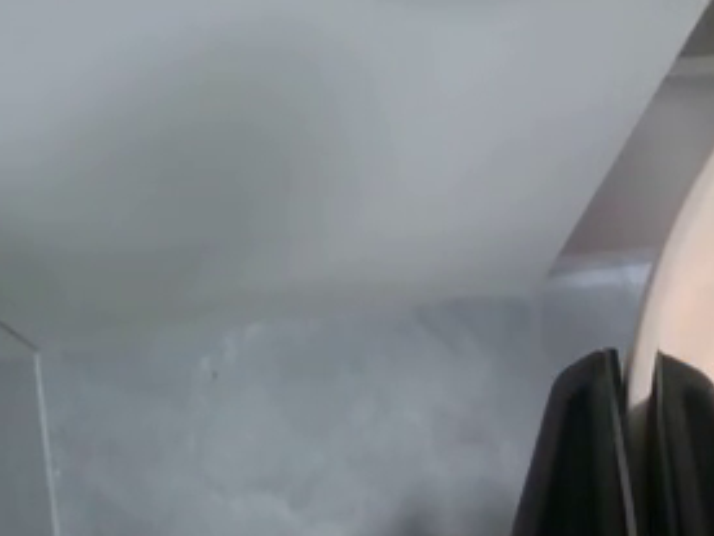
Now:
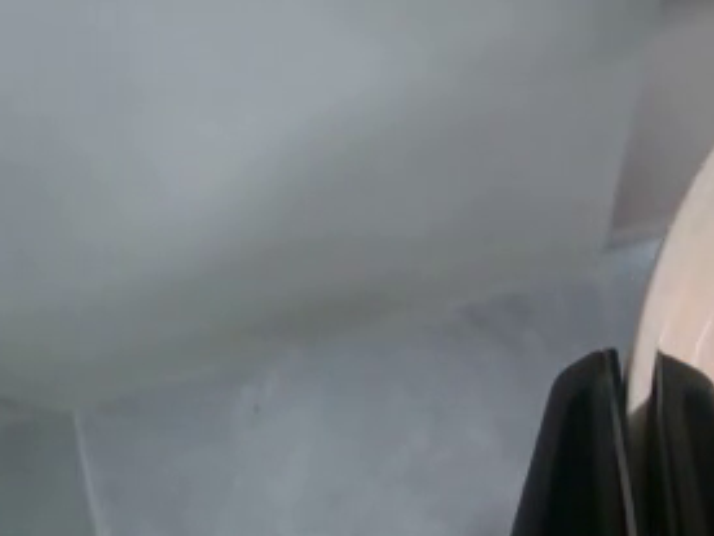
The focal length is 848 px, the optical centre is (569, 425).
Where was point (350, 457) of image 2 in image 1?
[297, 425]
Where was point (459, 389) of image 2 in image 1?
[400, 376]
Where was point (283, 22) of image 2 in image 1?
[420, 70]
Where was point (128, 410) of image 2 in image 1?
[88, 362]
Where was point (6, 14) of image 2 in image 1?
[254, 39]
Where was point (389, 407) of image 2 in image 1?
[336, 385]
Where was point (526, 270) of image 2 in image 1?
[483, 278]
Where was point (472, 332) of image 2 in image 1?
[415, 328]
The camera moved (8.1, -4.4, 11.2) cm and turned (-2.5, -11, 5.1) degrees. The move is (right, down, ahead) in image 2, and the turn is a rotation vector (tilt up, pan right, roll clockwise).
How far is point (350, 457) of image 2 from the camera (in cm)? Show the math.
Match in image 1: (297, 425)
Lens distortion: small
Corrected for the turn = (297, 425) rotated by (2.5, 11, -5.1) degrees = (467, 405)
Shift in x = 467 - 350 = 117 px
Pixels from centre = 467 - 569 = -102 px
Depth = (focal length * move right - pixels from centre * move ahead) / shift = (848 * 8.1 - (-102) * 11.2) / 117 = (6868.8 - (-1142.4)) / 117 = 8011.2 / 117 = 68.5 cm
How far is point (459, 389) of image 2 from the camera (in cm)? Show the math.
Match in image 1: (400, 376)
Lens distortion: small
Corrected for the turn = (400, 376) rotated by (2.5, 11, -5.1) degrees = (559, 348)
Shift in x = 559 - 459 = 100 px
Pixels from centre = 559 - 569 = -10 px
Depth = (focal length * move right - pixels from centre * move ahead) / shift = (848 * 8.1 - (-10) * 11.2) / 100 = (6868.8 - (-112)) / 100 = 6980.8 / 100 = 69.8 cm
